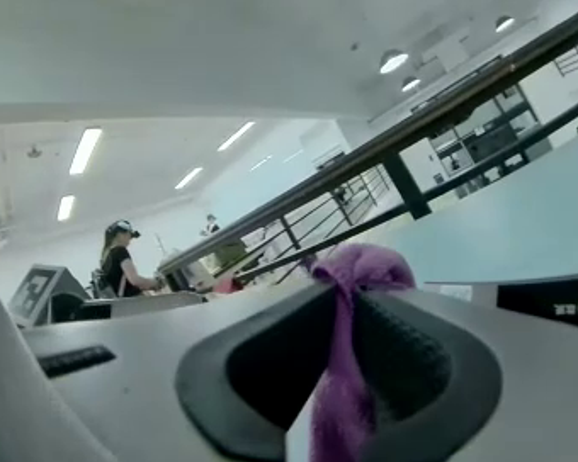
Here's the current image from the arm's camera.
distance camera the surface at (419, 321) 7.5 cm
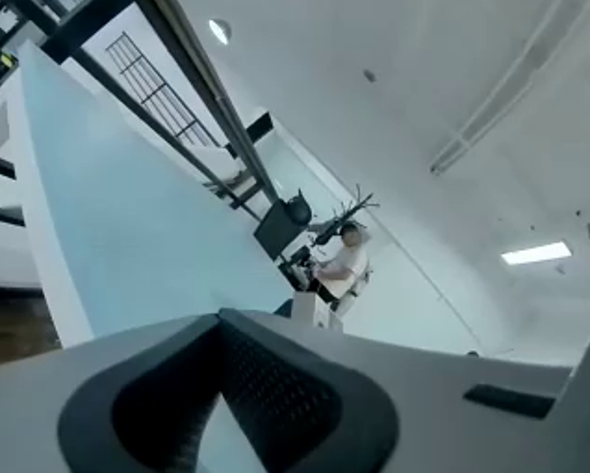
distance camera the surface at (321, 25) 335.5 cm
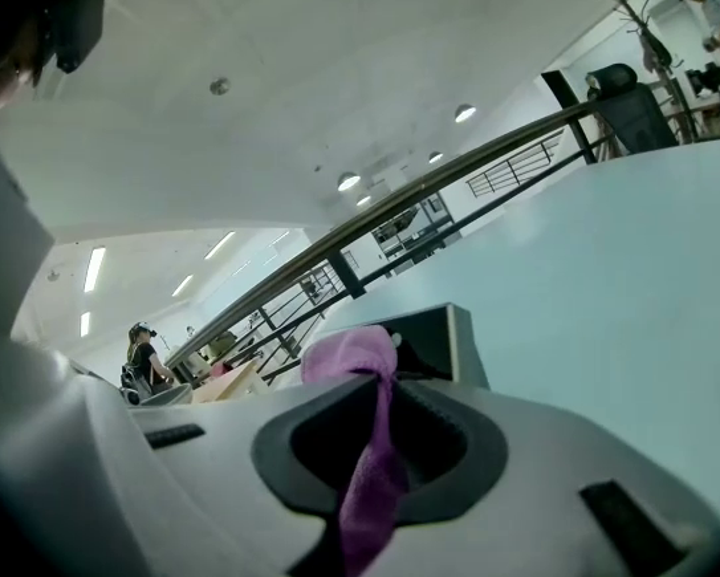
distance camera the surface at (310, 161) 390.0 cm
